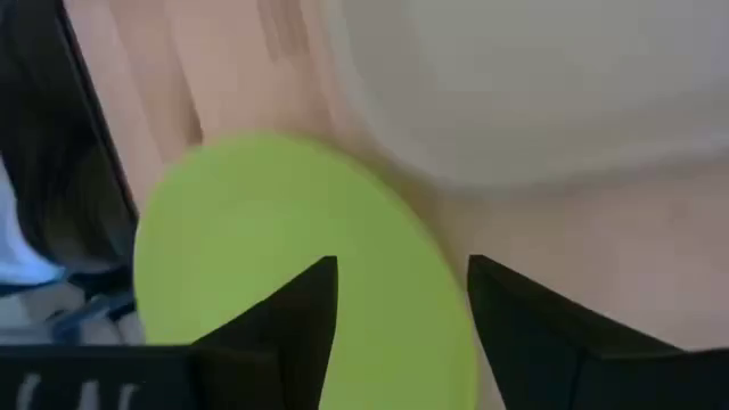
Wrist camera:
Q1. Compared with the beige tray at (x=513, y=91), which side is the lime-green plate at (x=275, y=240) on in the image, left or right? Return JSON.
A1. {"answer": "left"}

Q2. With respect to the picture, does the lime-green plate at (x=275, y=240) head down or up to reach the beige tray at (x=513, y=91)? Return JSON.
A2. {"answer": "up"}

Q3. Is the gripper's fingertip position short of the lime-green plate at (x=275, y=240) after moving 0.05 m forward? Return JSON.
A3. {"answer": true}

